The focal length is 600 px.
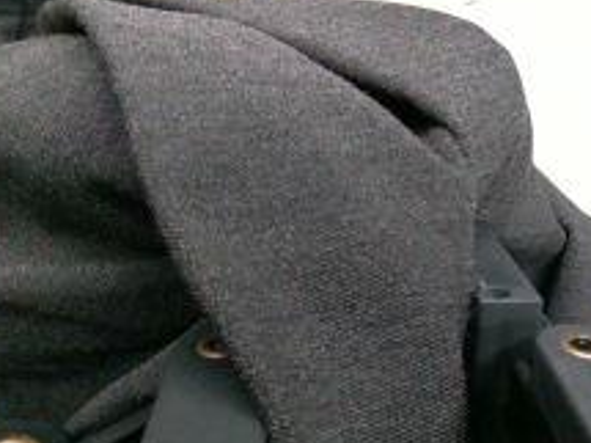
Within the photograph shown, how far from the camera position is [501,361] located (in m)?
0.080

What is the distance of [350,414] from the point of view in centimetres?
7.1

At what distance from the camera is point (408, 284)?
77 mm

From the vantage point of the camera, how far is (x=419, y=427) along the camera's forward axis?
7.3cm

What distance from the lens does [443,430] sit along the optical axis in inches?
2.90

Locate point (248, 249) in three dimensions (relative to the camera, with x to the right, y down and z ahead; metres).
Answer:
(-0.006, 0.004, 0.076)

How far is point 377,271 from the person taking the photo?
0.077 metres

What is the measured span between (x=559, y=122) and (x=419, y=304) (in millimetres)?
413

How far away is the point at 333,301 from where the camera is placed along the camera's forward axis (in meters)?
0.076

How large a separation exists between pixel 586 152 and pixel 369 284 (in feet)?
1.305

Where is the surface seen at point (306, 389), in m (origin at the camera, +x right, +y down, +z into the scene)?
(0.001, 0.020, 0.070)

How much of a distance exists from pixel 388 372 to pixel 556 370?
2.0 centimetres

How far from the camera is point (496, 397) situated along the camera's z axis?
81 mm

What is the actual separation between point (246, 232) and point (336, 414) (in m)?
0.025

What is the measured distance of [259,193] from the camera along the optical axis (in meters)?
0.079

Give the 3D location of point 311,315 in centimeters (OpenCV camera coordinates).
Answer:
(0.2, 1.2, 7.4)
